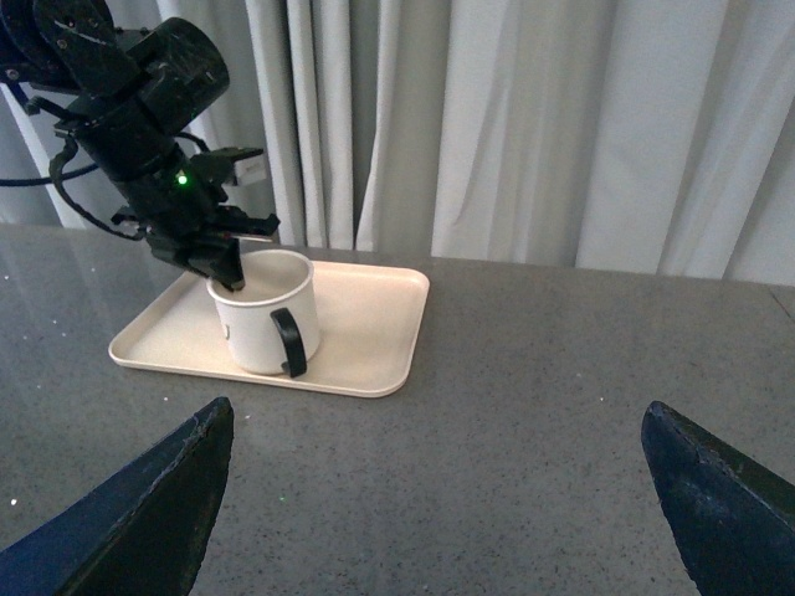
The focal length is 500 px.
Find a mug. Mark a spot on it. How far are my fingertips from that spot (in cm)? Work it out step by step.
Where the fingertips would meet: pixel (436, 414), depth ≈ 10.0 cm
Mug: pixel (263, 314), depth ≈ 42.1 cm
Ahead = object depth - fingertip depth = 42.1 - 10.0 = 32.1 cm
Right of the fingertips ≈ -12.2 cm
Down from the fingertips ≈ -1.3 cm
Straight-line distance = √(ahead² + right² + down²) = √(32.1² + (-12.2)² + (-1.3)²) = 34.4 cm
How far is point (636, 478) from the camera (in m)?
0.371
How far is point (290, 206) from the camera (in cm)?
67.5
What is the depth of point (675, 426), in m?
0.089
